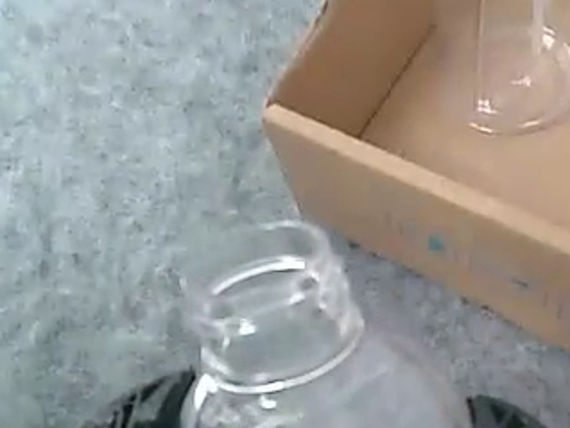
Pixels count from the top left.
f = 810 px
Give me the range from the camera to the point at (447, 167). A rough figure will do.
Around 26 centimetres.

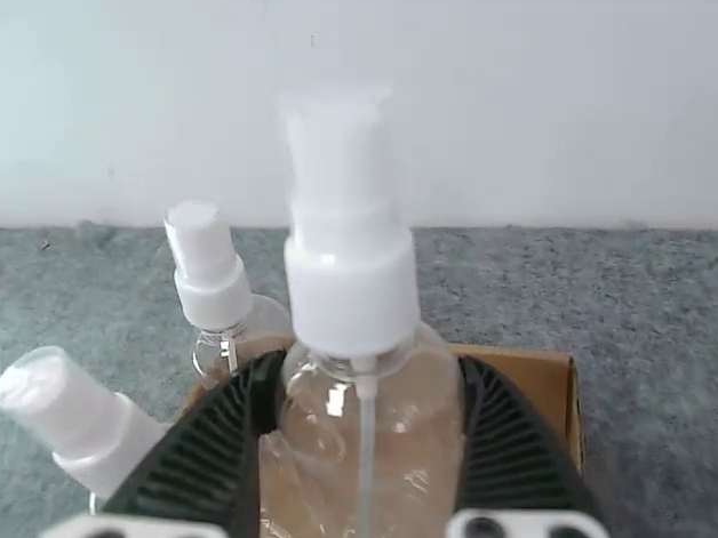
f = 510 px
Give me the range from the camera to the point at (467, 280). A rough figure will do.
Around 33 centimetres.

